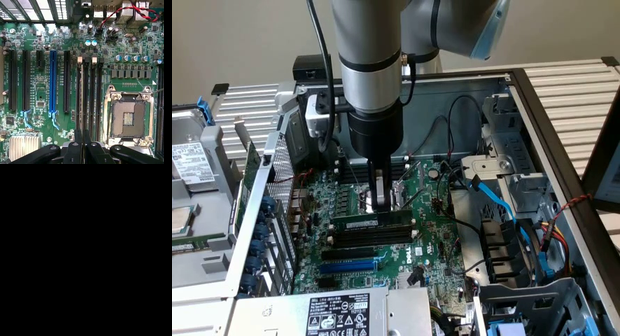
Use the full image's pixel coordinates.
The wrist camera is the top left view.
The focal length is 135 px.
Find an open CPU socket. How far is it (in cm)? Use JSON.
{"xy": [129, 117], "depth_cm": 20.7}
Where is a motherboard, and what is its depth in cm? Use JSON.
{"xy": [44, 45], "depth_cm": 20.4}
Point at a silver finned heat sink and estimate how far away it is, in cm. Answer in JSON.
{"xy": [23, 146], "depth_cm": 20.2}
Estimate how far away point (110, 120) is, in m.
0.21
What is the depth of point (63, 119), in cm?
20.8
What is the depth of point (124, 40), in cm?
20.3
